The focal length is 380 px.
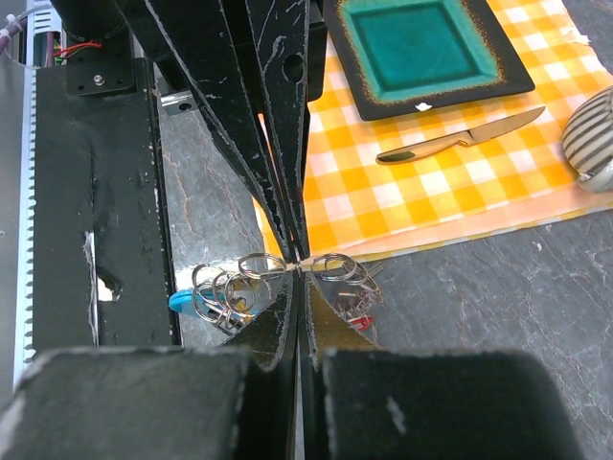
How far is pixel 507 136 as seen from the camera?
40.7 centimetres

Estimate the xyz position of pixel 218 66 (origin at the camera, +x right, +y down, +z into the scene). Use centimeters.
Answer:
(-2.8, -5.4, 12.3)

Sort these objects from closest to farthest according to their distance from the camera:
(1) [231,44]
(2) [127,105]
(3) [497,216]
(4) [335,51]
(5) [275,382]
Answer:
(5) [275,382]
(1) [231,44]
(3) [497,216]
(2) [127,105]
(4) [335,51]

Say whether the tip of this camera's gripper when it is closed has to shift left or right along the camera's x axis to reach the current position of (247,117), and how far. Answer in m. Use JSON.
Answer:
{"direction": "left", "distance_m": 0.019}

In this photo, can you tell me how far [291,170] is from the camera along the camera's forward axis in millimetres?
146

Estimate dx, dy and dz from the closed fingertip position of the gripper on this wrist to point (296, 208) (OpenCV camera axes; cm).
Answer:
(-0.2, -3.0, 0.5)

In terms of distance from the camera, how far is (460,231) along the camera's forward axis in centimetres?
36.4

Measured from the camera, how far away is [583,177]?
368 mm

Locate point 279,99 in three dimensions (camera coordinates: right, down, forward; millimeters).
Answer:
(-9, -47, 133)

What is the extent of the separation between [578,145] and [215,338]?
394 mm

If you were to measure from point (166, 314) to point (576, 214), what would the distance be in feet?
1.350

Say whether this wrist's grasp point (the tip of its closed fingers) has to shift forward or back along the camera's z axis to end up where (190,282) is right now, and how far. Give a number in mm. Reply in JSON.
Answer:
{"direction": "forward", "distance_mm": 188}

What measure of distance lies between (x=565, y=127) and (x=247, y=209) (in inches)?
13.46

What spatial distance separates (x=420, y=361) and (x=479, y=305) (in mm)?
348

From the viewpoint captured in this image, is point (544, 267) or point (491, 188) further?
point (491, 188)

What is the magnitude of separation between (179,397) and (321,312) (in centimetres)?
7.3

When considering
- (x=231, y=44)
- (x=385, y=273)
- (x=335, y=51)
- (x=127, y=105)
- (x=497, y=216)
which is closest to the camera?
(x=231, y=44)

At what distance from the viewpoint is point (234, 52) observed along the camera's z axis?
0.398 feet

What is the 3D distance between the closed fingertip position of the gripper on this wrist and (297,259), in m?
0.018

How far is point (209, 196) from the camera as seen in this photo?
36.8 centimetres

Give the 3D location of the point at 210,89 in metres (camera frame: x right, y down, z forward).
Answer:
(-0.032, -0.048, 0.126)

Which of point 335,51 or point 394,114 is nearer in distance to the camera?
point 394,114

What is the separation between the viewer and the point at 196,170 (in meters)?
0.378

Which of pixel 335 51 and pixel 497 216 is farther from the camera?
pixel 335 51

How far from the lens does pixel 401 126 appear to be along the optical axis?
404 mm

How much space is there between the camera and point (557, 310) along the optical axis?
34.4 centimetres

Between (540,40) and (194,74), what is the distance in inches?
20.08
